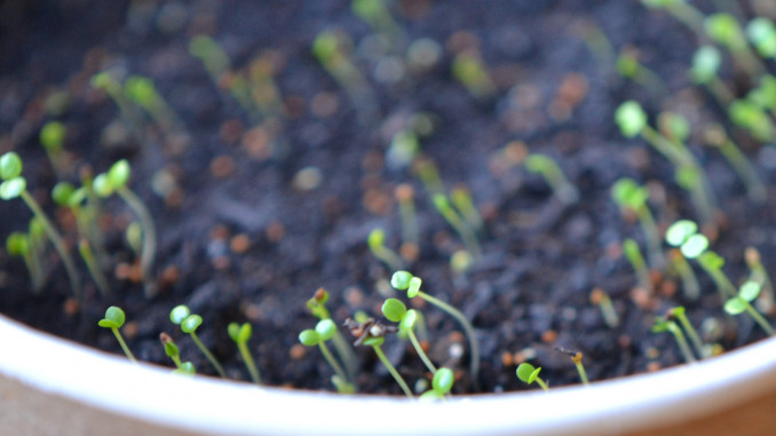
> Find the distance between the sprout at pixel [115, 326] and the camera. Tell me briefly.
Looks like 0.225 m.
